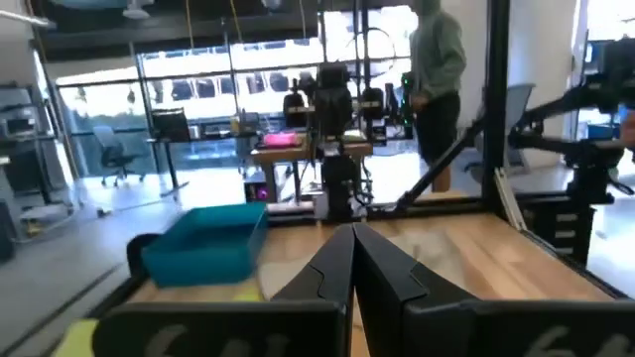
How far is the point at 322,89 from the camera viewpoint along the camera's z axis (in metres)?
0.606

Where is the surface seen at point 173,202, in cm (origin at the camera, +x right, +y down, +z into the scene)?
(-180.2, 25.5, 391.1)

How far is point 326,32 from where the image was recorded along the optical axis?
3.851 metres

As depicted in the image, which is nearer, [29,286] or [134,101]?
[29,286]

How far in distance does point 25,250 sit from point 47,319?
58.53 inches

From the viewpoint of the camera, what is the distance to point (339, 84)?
0.614 meters

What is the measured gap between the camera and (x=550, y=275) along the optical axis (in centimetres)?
50.2

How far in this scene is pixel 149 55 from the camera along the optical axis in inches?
158.77

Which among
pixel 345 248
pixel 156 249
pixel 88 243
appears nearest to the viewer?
pixel 345 248

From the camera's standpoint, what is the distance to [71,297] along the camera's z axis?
207.3 cm

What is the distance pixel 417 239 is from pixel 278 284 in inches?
11.78

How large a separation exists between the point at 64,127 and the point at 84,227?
1555 mm

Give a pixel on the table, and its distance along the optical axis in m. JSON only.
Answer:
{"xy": [496, 256], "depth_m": 0.573}

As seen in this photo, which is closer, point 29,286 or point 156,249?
point 156,249

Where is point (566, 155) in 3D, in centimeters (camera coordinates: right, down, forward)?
(63.7, -6.9, 82.6)

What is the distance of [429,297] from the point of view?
5.9 cm

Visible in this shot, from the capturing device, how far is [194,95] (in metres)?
4.141

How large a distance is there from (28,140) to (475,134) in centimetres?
455.3
